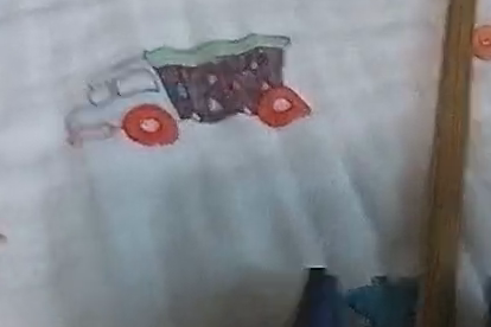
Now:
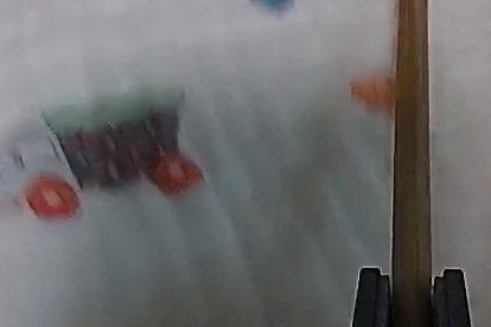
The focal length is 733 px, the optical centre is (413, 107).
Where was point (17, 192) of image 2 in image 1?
[111, 120]
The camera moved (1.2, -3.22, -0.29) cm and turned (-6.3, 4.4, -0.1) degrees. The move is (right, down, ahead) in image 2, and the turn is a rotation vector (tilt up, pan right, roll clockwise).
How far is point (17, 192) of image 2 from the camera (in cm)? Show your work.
In image 1: (111, 120)
Lens distortion: too large to triangulate
Depth by eye ~ 14.6 cm
